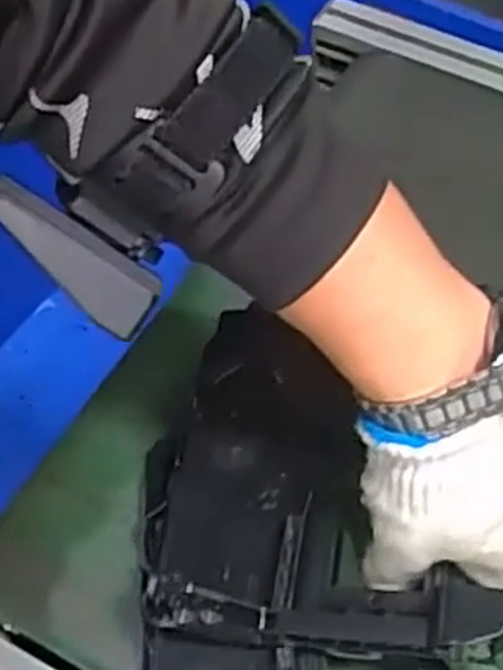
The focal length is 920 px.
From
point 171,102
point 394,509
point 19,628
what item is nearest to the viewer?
point 171,102

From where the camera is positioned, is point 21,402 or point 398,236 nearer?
point 398,236

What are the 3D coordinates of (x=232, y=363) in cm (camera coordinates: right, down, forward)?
(-1.0, 1.5, 49.9)

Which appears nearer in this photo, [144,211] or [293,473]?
[144,211]

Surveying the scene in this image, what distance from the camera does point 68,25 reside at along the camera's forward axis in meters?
0.27

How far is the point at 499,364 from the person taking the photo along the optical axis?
0.33 metres

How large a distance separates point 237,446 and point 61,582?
0.415 ft

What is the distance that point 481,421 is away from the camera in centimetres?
34.0

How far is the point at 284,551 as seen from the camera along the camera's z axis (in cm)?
42.2

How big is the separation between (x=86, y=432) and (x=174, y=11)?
335 mm

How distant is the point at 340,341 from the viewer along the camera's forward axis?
331 mm

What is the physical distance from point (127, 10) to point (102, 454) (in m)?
0.33

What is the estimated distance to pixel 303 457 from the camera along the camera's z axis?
17.94 inches

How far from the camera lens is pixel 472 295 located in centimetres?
34.4

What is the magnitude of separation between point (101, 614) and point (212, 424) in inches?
4.60

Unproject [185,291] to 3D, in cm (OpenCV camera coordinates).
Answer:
(-4.3, -2.9, 62.3)

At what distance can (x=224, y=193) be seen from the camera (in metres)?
0.31

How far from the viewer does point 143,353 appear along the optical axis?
0.60m

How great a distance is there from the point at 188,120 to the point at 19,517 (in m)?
0.33

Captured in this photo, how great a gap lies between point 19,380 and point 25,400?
1.30 inches

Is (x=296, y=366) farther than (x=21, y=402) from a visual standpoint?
No

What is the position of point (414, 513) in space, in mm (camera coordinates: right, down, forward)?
(65, 71, 365)

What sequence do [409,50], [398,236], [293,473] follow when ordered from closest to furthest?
[398,236] < [293,473] < [409,50]
